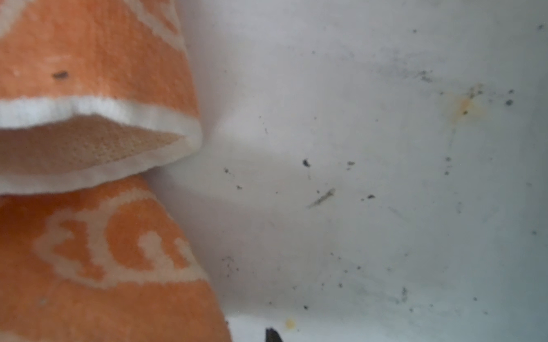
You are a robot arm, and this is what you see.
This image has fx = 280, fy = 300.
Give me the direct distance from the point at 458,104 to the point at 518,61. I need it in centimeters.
Roughly 2.4 cm in a straight line.
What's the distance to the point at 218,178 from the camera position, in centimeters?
Maybe 10.4 cm.
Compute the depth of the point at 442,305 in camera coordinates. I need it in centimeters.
I'd say 11.9 cm.
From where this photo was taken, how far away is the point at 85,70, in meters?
The camera is 0.057 m from the point at 85,70.
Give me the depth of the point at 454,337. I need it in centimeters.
The point at 454,337 sits about 12.1 cm away.
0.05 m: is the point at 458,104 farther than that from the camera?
yes
